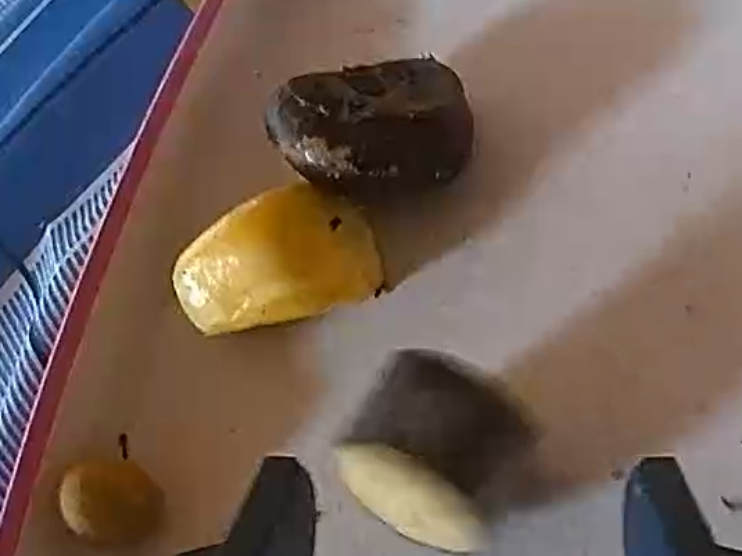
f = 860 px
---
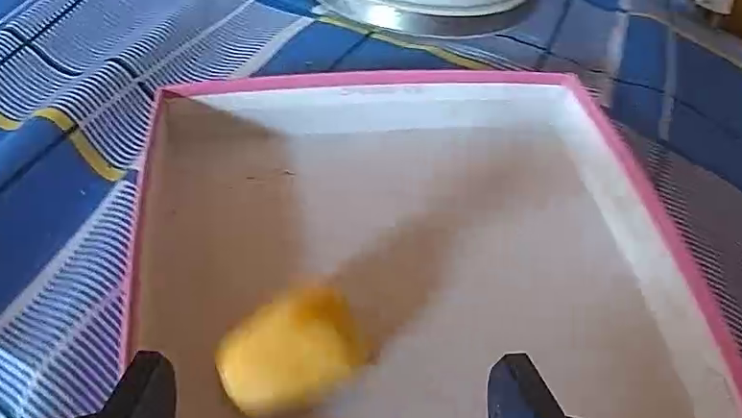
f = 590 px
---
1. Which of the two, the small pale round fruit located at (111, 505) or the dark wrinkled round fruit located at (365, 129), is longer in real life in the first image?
The dark wrinkled round fruit.
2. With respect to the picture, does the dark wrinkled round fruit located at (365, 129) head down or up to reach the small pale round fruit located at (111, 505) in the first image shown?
Down.
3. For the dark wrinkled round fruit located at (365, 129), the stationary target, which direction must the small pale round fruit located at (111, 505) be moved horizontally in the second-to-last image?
Right.
